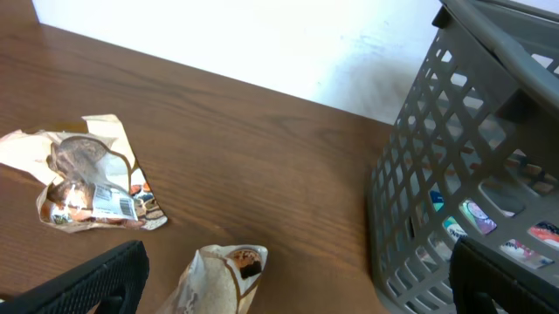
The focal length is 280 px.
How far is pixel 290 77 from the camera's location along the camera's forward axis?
58.8 centimetres

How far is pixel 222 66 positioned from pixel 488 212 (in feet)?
1.769

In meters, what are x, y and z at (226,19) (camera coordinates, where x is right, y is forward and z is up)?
(-0.103, 0.533, 0.261)

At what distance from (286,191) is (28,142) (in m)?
0.317

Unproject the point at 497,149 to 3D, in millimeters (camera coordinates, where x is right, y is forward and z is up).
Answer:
(131, 171, 5)

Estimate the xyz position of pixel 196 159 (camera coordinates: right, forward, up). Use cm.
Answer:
(-12.6, 42.0, -0.3)

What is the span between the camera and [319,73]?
0.575 meters

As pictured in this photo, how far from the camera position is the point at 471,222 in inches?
7.49

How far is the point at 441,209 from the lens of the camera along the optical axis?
0.709 ft

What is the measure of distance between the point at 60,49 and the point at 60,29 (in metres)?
0.088

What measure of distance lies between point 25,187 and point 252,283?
0.940 feet

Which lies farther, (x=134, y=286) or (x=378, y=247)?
(x=378, y=247)

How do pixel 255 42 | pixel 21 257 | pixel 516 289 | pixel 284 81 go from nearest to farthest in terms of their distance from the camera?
1. pixel 516 289
2. pixel 21 257
3. pixel 255 42
4. pixel 284 81

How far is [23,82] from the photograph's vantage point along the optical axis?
448mm

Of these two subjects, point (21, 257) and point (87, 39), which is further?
point (87, 39)

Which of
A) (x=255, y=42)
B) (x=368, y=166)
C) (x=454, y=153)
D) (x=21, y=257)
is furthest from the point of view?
(x=255, y=42)

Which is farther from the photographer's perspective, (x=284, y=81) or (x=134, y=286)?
(x=284, y=81)

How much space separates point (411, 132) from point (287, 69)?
339mm

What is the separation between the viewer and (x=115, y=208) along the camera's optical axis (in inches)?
12.11

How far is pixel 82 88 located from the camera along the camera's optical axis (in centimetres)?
47.0

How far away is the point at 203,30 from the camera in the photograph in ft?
1.814

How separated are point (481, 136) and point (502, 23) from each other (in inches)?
8.51

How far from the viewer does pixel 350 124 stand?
0.583m
